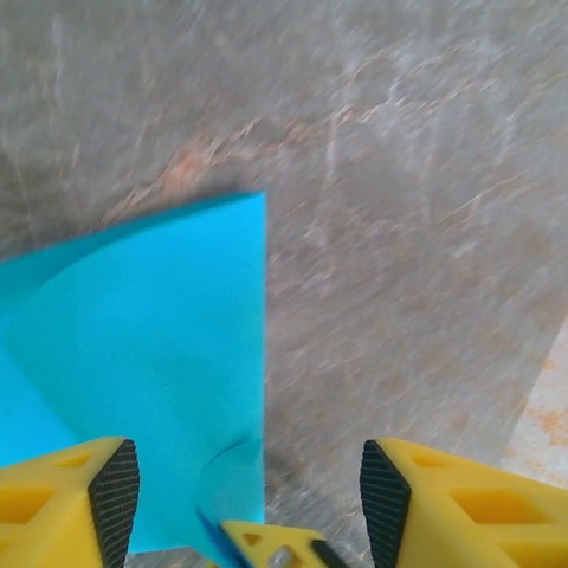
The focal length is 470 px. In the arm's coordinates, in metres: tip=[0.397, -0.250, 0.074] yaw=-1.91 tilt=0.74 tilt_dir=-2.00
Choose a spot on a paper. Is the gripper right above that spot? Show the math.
Paper: pixel (123, 330)
Where the gripper would land: (112, 335)
Offset right in the picture ~ 0.003 m
Offset up in the picture ~ 0.000 m
Picture right, in the arm's axes = (cos(yaw), sin(yaw)) = (cos(-1.91), sin(-1.91)) = (-0.333, -0.943)
Picture up, in the arm's axes = (-sin(yaw), cos(yaw)) = (0.943, -0.333)
Move = offset right * picture right + offset up * picture up = 0.003 * (-0.333, -0.943) + 0.000 * (0.943, -0.333) = (-0.001, -0.003) m
Goal = tip + move = (0.397, -0.250) + (-0.001, -0.003) = (0.396, -0.253) m
Distance to move = sqrt((-0.001)**2 + (-0.003)**2) = 0.003 m
Lined up (within 0.02 m)? 0.003 < 0.02, so yes
